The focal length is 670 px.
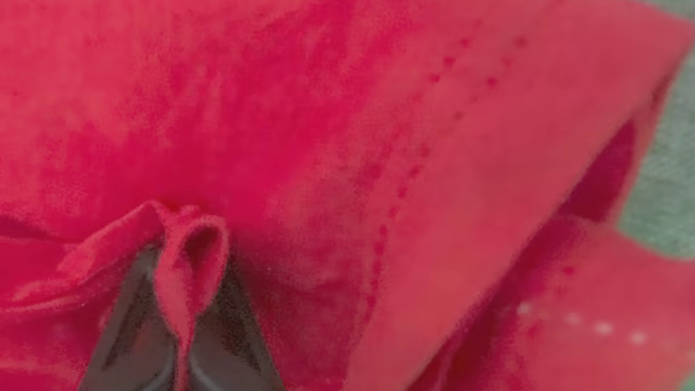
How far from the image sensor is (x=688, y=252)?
0.320 ft

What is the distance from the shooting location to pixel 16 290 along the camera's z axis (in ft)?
0.294

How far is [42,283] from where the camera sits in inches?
3.53

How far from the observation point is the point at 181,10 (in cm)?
8.7

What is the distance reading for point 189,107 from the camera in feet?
0.293

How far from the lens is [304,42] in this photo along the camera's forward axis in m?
0.088

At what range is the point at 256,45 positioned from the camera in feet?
0.289

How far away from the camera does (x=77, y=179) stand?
9.1 centimetres

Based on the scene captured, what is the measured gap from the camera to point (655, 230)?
0.098m

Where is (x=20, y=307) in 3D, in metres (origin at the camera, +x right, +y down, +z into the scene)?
(-0.045, 0.016, 0.087)
